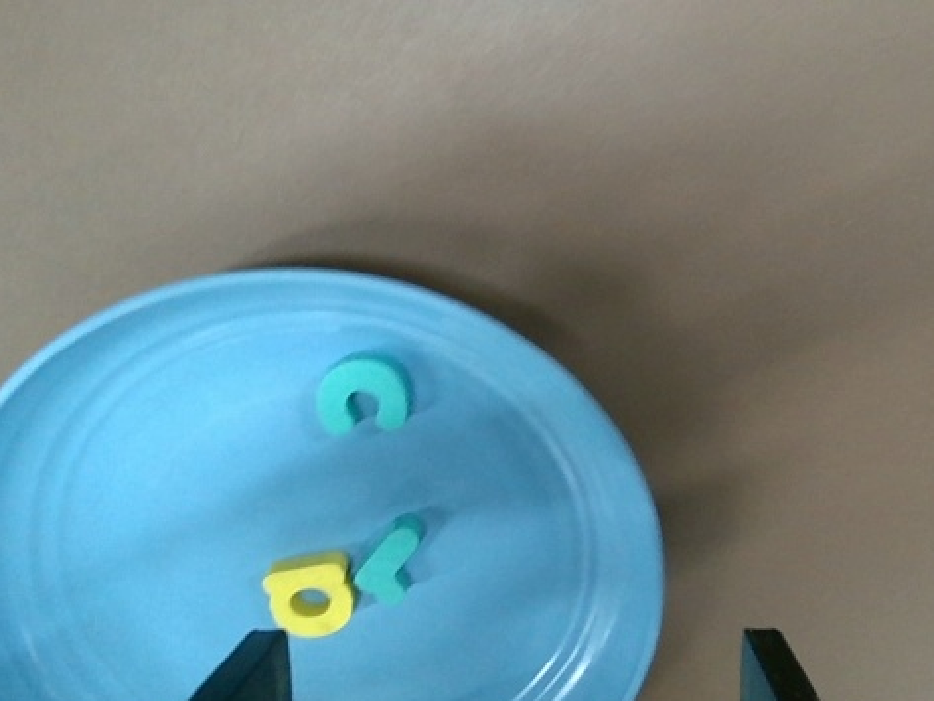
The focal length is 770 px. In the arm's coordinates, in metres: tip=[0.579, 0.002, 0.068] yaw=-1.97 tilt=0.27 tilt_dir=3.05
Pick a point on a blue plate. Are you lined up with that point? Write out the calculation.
Blue plate: pixel (105, 445)
Spot straight below the gripper: (511, 488)
Gap right in the picture ≈ -0.111 m
Gap up in the picture ≈ 0.023 m
Picture right, in the arm's axes = (cos(yaw), sin(yaw)) = (cos(-1.97), sin(-1.97)) = (-0.389, -0.921)
Picture up, in the arm's axes = (-sin(yaw), cos(yaw)) = (0.921, -0.389)
Move = gap right × picture right + gap up × picture up = -0.111 × (-0.389, -0.921) + 0.023 × (0.921, -0.389) = (0.064, 0.093) m
Target = tip + move = (0.579, 0.002) + (0.064, 0.093) = (0.643, 0.095) m
Length of the move = √(0.064² + 0.093²) = 0.113 m
Lined up (within 0.02 m)? 0.113 ≥ 0.02, so no
